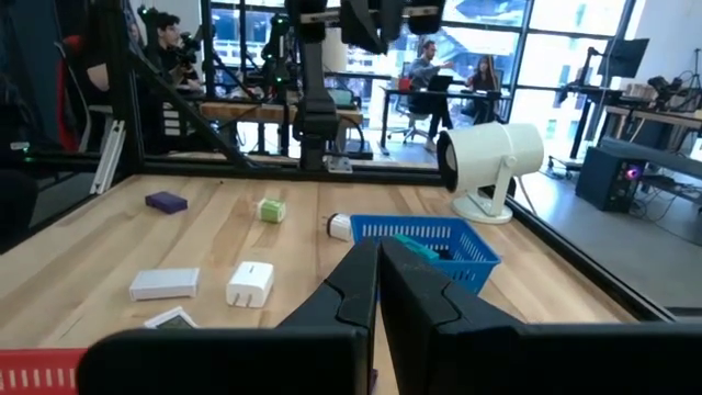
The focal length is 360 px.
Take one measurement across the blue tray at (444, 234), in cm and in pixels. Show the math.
Real size ≈ 15.8 cm
Opposite edges: (372, 215), (494, 267)
Size in pixels = √((494 − 372)² + (267 − 215)²) = 133 px
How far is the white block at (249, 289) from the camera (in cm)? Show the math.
Real size ≈ 4.8 cm
Opposite edges: (248, 306), (251, 262)
Size in pixels = √((251 − 248)² + (306 − 262)²) = 44 px
Distance from the camera = focal length × real size / size in pixels = 360 × 4.8 / 44 = 39.3 cm
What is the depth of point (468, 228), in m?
0.451
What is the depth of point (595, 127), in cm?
335.5
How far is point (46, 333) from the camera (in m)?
0.316
